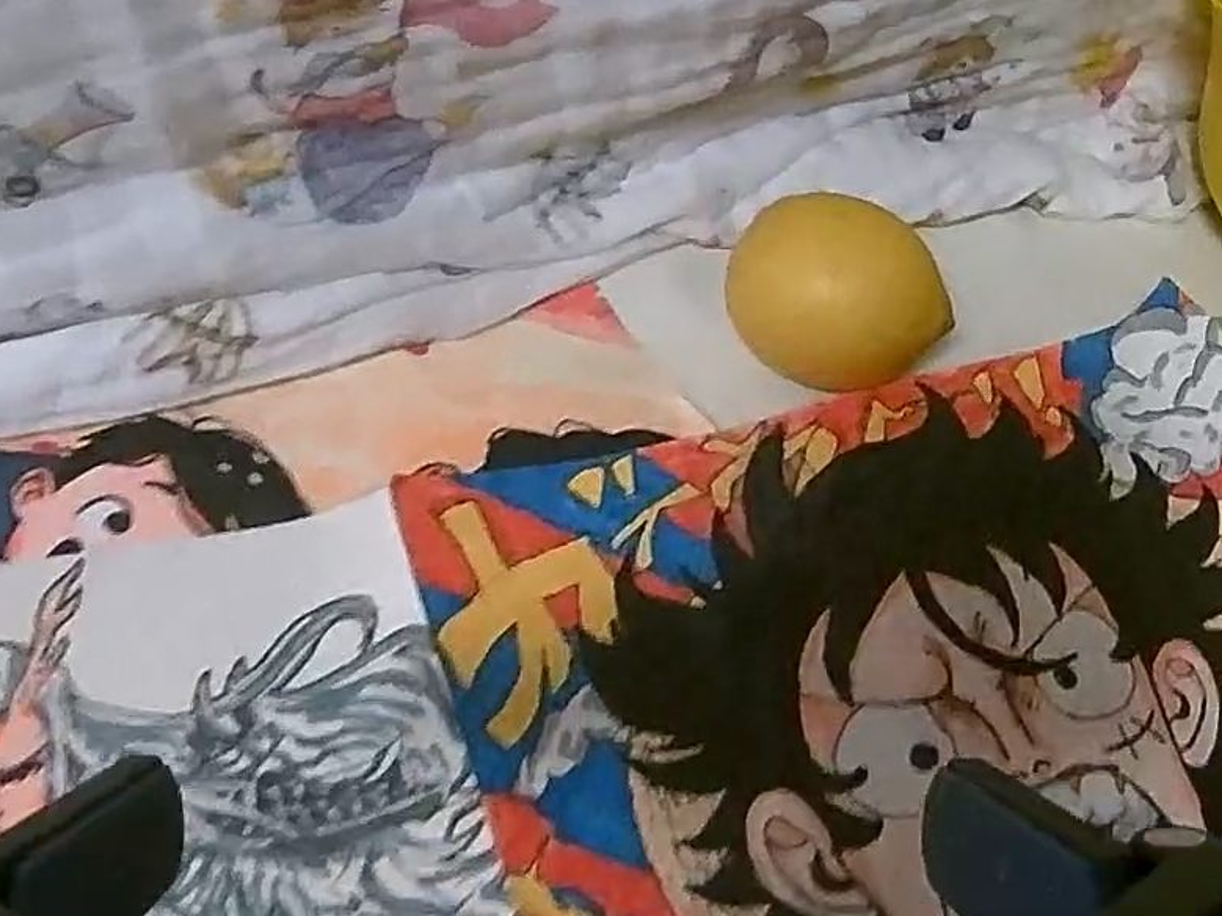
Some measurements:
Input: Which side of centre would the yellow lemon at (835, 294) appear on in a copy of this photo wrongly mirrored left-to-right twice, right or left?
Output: right
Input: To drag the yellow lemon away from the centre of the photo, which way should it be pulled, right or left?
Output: right
